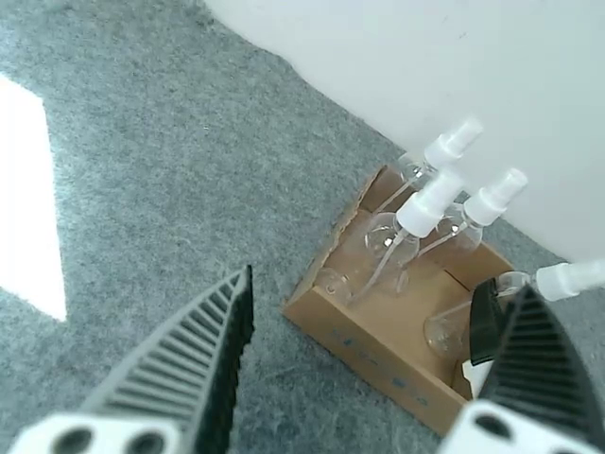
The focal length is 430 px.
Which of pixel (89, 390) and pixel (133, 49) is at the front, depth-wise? Pixel (89, 390) sits closer.
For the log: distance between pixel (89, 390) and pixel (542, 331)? Approximately 24.7 cm.
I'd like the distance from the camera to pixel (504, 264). Roughly 40.2 cm from the viewpoint.
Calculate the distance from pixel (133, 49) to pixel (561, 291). 40.6 cm or so.
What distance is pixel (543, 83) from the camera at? It's roughly 42.1 cm from the lens.
